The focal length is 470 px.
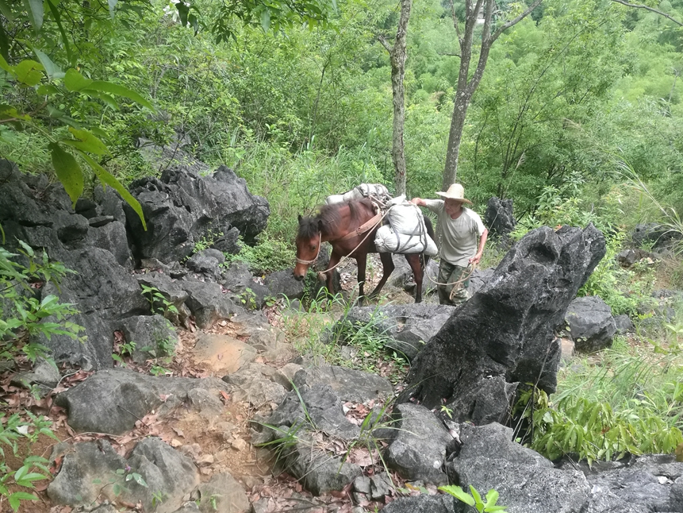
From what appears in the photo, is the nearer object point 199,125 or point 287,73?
point 199,125

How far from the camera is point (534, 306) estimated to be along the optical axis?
315cm

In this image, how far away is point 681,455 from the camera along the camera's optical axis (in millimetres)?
2691

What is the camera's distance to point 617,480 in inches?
97.2

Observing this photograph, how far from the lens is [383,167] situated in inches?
466

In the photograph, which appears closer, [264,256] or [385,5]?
[264,256]

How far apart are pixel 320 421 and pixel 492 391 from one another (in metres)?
1.13

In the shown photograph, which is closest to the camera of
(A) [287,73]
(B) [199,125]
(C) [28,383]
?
(C) [28,383]

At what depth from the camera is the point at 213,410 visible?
3144 mm

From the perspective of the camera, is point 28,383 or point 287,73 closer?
point 28,383

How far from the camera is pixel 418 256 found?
21.1ft

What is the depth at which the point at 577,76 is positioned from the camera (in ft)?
34.8

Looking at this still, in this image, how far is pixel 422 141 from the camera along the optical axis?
41.8 ft

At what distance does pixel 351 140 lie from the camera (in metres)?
11.7

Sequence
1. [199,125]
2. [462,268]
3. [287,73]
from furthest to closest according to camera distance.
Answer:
[287,73]
[199,125]
[462,268]

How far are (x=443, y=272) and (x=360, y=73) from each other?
7.71 m

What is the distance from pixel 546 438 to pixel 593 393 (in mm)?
1287

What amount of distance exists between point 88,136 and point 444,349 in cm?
294

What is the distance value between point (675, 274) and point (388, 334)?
8.71 m

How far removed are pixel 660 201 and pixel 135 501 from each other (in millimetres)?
12834

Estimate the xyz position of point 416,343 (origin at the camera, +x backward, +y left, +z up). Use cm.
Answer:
(-446, -71, -82)

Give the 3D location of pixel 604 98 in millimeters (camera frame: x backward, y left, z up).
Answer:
(-11018, -6168, 3716)

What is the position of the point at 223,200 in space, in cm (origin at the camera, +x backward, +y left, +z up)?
(-637, 160, 76)
